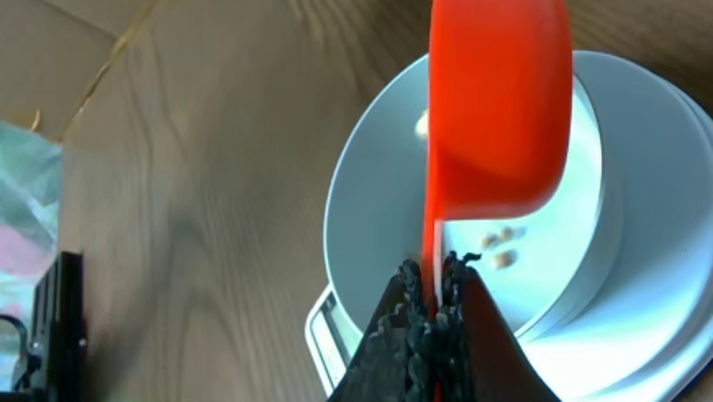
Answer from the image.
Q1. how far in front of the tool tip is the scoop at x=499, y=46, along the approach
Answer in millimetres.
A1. 31 millimetres

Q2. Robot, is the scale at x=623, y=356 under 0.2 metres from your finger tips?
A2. yes

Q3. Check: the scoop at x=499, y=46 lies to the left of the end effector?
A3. no

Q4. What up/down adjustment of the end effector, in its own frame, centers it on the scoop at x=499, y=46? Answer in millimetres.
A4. 41 millimetres up

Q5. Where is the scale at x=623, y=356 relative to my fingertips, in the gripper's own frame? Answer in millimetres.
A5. 66 millimetres right, 70 millimetres down, 54 millimetres forward

